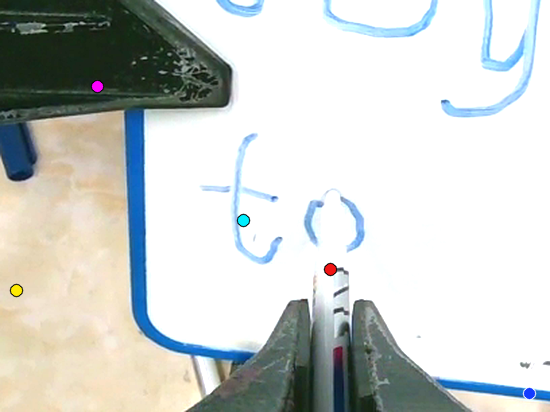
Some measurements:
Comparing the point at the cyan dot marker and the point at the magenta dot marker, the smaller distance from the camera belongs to the point at the magenta dot marker.
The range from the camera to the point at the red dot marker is 15.5 centimeters.
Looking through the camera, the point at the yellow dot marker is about 26.6 centimeters away.
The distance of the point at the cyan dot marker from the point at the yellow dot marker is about 12.2 centimeters.
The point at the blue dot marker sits 23.2 centimeters from the camera.
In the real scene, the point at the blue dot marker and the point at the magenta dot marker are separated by 20.2 centimeters, point to point.
